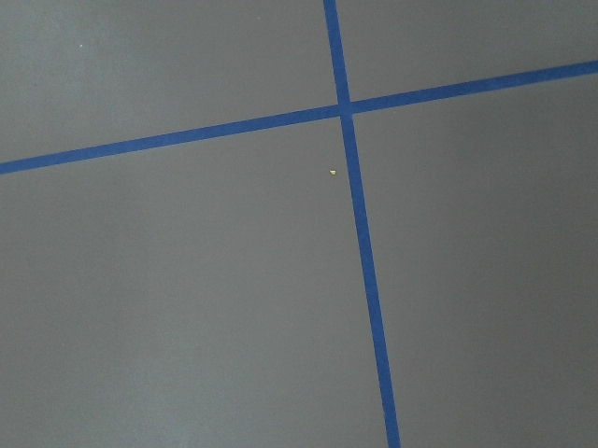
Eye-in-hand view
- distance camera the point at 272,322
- About 36.9 cm
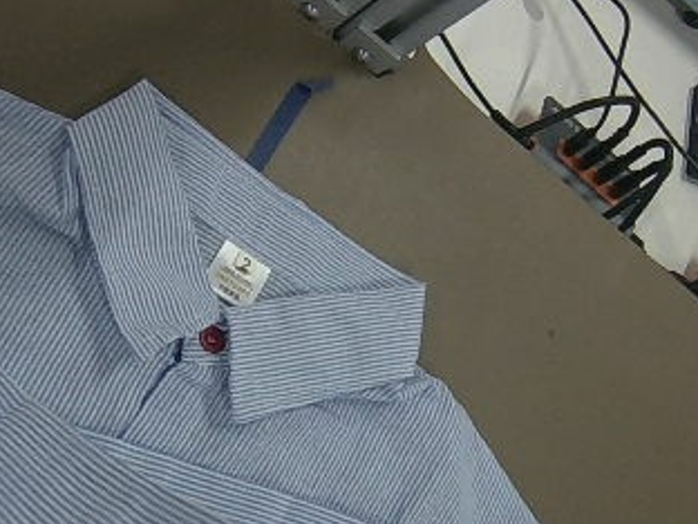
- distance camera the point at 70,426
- About 41.9 cm
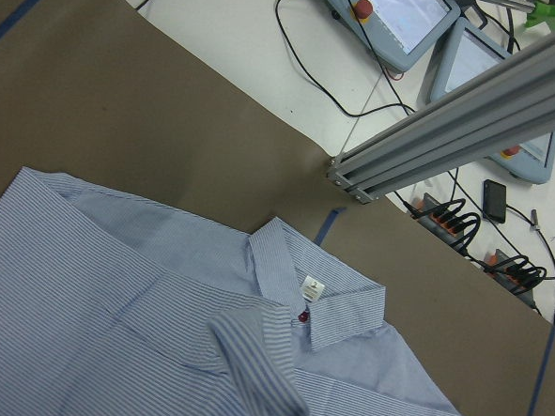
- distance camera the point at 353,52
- About 74.0 cm
